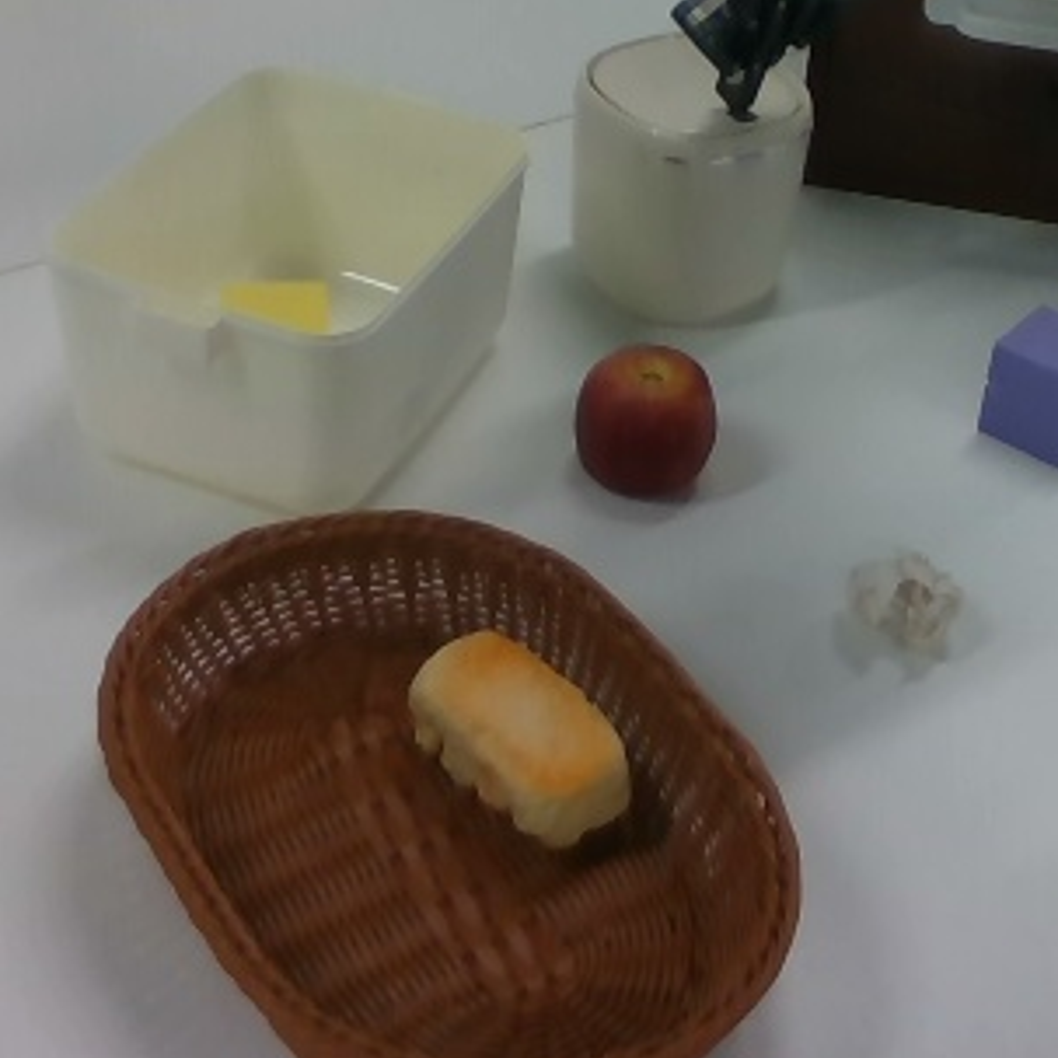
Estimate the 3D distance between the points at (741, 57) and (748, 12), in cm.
4.9
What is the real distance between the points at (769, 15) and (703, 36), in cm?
4.1
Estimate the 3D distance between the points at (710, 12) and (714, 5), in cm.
0.4
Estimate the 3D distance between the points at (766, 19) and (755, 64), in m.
0.046
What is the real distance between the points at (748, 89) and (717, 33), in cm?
8.1
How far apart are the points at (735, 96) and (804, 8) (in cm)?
8.0
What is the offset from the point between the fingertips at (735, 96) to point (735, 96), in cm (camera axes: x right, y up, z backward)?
-0.1, -0.1, 1.6
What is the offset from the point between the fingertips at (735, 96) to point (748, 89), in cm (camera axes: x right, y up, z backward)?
0.7, 0.2, 2.2
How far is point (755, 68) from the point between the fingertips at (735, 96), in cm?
4.6
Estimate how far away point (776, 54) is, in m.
1.206
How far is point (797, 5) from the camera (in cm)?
117.3
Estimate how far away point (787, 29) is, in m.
1.186
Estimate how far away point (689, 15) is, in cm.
114.6
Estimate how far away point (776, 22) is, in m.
1.167
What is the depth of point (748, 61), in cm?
119.4
